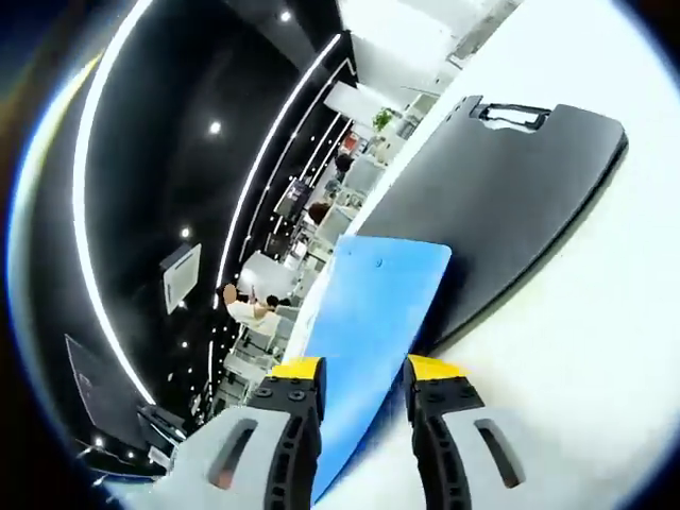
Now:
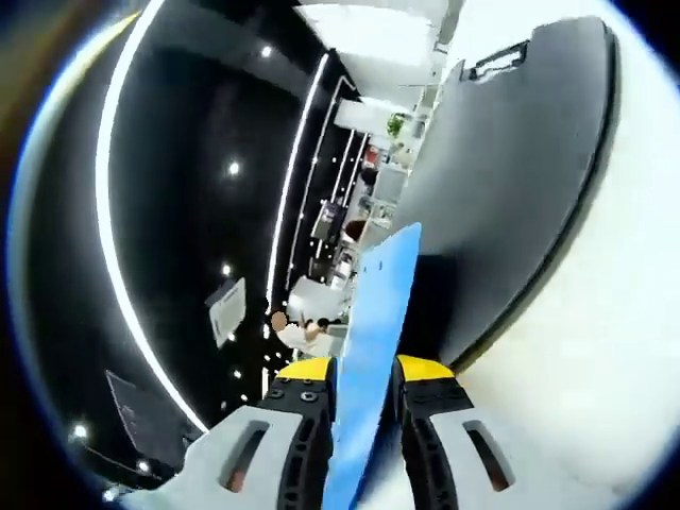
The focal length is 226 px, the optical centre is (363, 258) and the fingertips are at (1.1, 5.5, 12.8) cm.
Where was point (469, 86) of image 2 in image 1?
[477, 124]
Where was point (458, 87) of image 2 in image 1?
[466, 120]
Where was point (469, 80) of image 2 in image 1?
[478, 118]
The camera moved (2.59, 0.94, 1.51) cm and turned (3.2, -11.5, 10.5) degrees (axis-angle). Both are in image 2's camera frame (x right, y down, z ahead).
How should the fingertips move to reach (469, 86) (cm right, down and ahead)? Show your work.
Match in image 1: (477, 124)
Lens distortion: too large to triangulate
Estimated depth ≈ 15.3 cm
Right of the camera ≈ 10.2 cm
Down from the camera ≈ -16.7 cm
Offset = (right, down, depth) - fingertips = (10.2, -16.7, 15.3) - (1.1, 5.5, 12.8) = (9.1, -22.2, 2.5) cm
Would closing now pinch that exact spot? no
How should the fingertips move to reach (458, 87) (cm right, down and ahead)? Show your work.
Match in image 1: (466, 120)
Lens distortion: too large to triangulate
Estimated depth ≈ 17.9 cm
Right of the camera ≈ 10.4 cm
Down from the camera ≈ -18.9 cm
Offset = (right, down, depth) - fingertips = (10.4, -18.9, 17.9) - (1.1, 5.5, 12.8) = (9.3, -24.4, 5.1) cm
Would closing now pinch that exact spot? no
